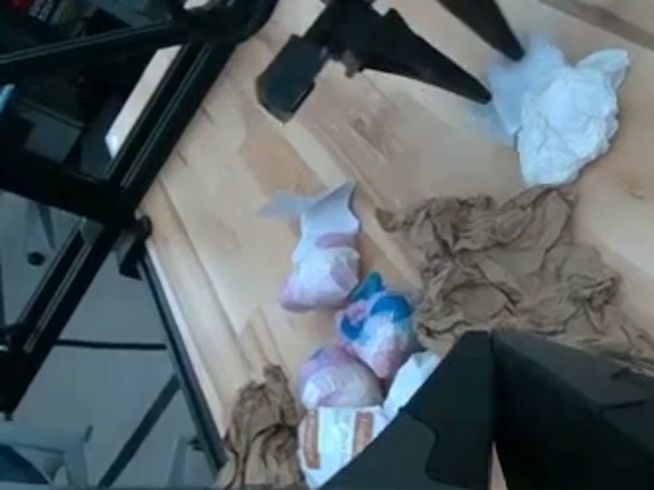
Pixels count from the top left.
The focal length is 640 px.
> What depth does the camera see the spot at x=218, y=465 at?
about 18.6 inches
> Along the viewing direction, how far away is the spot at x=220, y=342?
about 20.4 inches
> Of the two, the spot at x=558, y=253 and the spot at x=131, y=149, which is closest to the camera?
the spot at x=558, y=253
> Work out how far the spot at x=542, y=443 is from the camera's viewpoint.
about 2.5 inches
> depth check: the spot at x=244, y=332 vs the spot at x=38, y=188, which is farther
the spot at x=38, y=188
